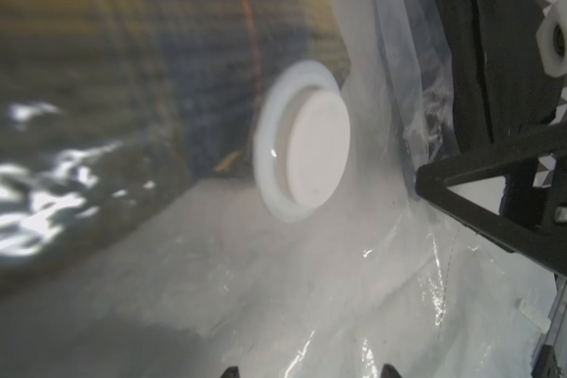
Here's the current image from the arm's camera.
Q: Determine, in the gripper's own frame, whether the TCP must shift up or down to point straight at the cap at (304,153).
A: up
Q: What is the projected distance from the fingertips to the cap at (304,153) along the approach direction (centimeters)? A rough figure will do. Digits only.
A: 3
